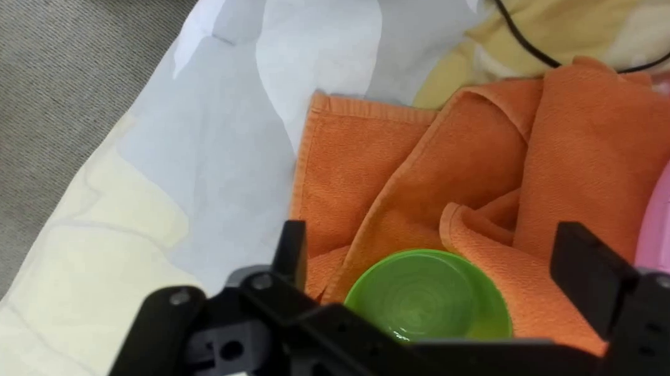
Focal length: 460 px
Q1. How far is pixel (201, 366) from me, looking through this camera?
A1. Approximately 0.112 meters.

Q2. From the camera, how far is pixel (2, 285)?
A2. 1.030 meters.

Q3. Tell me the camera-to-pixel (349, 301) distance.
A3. Maybe 0.322 meters.

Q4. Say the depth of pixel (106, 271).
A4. It's roughly 0.340 meters from the lens.

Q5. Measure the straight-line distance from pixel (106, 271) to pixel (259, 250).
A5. ~0.112 meters

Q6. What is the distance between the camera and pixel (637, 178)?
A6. The depth is 0.299 meters.

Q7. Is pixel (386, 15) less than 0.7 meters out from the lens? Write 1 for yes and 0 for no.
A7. 1

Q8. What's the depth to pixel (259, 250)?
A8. 0.348 meters from the camera.

